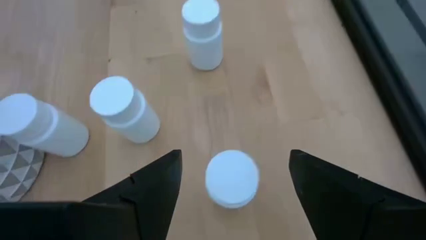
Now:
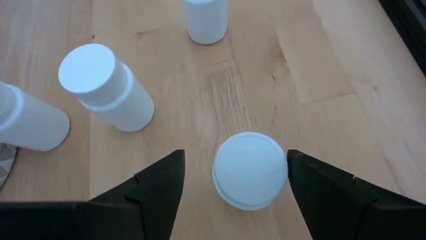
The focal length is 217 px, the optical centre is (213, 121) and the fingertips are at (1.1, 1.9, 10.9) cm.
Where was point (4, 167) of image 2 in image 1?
[36, 168]
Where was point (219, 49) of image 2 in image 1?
[215, 75]
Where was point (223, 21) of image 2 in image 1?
[219, 52]
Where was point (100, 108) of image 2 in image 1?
[119, 126]
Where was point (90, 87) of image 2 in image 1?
[114, 111]
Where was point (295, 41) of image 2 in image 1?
[280, 70]
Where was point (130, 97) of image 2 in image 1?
[142, 117]
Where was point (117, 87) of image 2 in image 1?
[133, 110]
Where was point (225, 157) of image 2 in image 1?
[214, 168]
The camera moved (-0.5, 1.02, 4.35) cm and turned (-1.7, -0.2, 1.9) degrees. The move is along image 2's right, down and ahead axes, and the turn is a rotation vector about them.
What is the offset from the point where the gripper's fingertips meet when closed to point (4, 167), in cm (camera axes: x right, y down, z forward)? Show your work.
In image 1: (36, 168)
Lens distortion: small
Without the rotation = (36, 168) rotated by (1.7, 0.2, -1.9) degrees = (40, 167)
Shift in x = 40 - 4 = 36 px
Pixels from centre = 40 - 213 = -173 px
Depth = (focal length × move right - pixels from centre × move ahead) / shift = (217 × (-0.5) - (-173) × 4.35) / 36 = (-108.5 - (-752.55)) / 36 = 644.05 / 36 = 17.9 cm
Right of the camera ≈ -17.5 cm
Down from the camera ≈ 3.8 cm
Offset = (right, down, depth) - fingertips = (-17.5, 3.8, 17.9) - (1.1, 1.9, 10.9) = (-18.6, 1.9, 7.0) cm
Would the fingertips close on that exact spot? no
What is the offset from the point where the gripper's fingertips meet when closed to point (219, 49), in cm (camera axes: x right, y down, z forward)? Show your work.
In image 1: (215, 75)
Lens distortion: small
Without the rotation = (215, 75) rotated by (1.7, 0.2, -1.9) degrees = (214, 68)
Shift in y = 68 - 49 = 19 px
Pixels from centre = 68 - 121 = -53 px
Depth = (focal length × move down - pixels from centre × move ahead) / shift = (217 × 1.02 - (-53) × 4.35) / 19 = (221.34 - (-230.55)) / 19 = 451.89 / 19 = 23.8 cm
Right of the camera = (x - centre x) × depth / focal length = (219 - 213) × 23.8 / 217 = 0.7 cm
Down from the camera = (y - centre y) × depth / focal length = (49 - 121) × 23.8 / 217 = -7.9 cm
Offset = (right, down, depth) - fingertips = (0.7, -7.9, 23.8) - (1.1, 1.9, 10.9) = (-0.4, -9.8, 12.9) cm
Would the fingertips close on that exact spot? no
